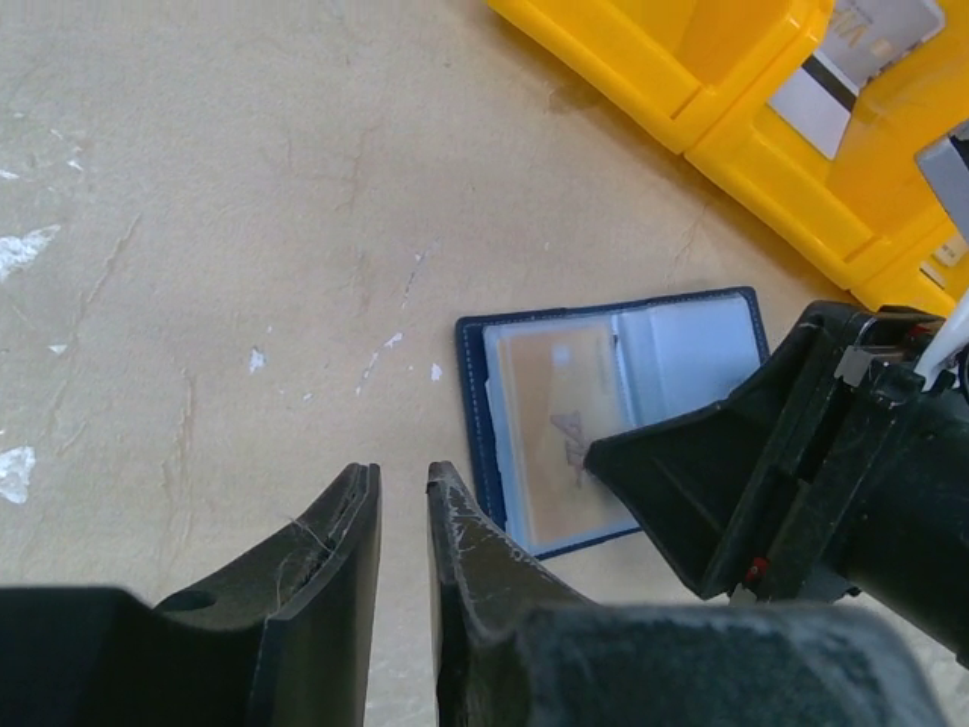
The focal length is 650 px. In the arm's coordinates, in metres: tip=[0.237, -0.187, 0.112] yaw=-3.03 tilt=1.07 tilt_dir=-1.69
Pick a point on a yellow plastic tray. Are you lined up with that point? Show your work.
Yellow plastic tray: pixel (866, 218)
Going straight down, the gripper lands at: (306, 486)
Gap right in the image ≈ 0.272 m
Gap up in the image ≈ 0.138 m
Image right, in the arm's axes = (cos(yaw), sin(yaw)) = (cos(-3.03), sin(-3.03)) = (-0.994, -0.111)
Image up, in the arm's axes = (-sin(yaw), cos(yaw)) = (0.111, -0.994)
Move = gap right × image right + gap up × image up = 0.272 × (-0.994, -0.111) + 0.138 × (0.111, -0.994) = (-0.255, -0.167) m
Goal = tip + move = (0.237, -0.187) + (-0.255, -0.167) = (-0.018, -0.354) m
Length of the move = √((-0.255)² + (-0.167)²) = 0.305 m
Lined up (within 0.02 m)? 0.305 ≥ 0.02, so no
